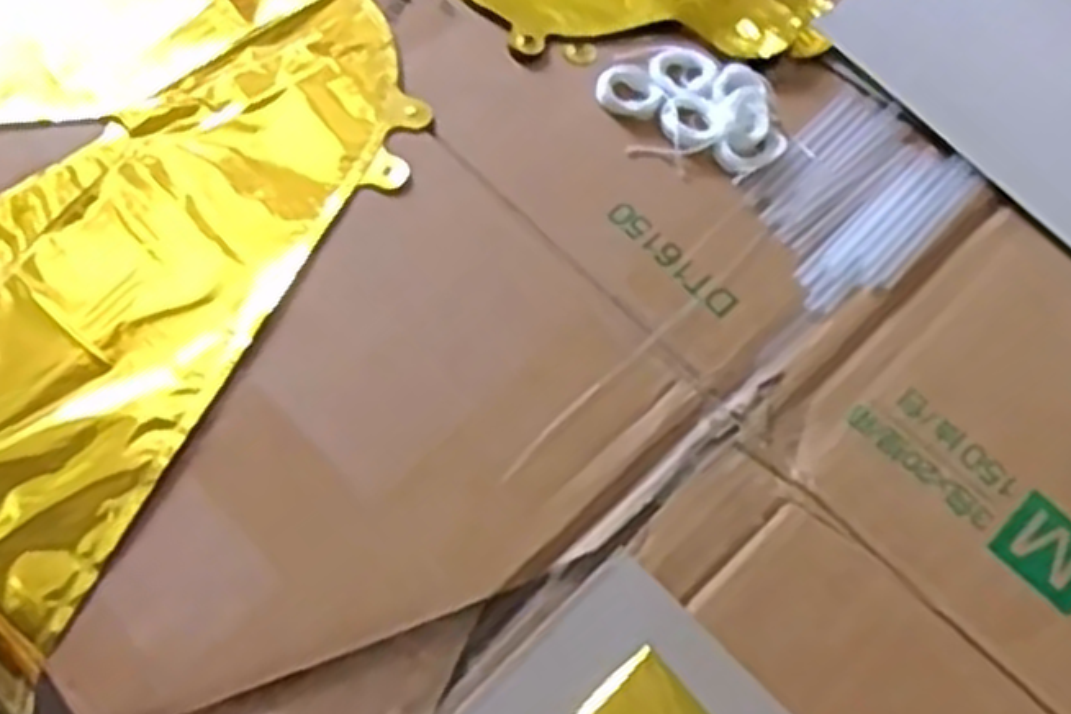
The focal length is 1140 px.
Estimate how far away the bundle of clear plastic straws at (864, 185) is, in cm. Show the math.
Edges: (958, 156), (806, 309)
Physical span ≈ 9.1 cm
Span in pixels = √((958 - 806)² + (309 - 156)²) = 216 px
Distance = focal length × physical span / span in pixels = 1140 × 9.1 / 216 = 48.0 cm
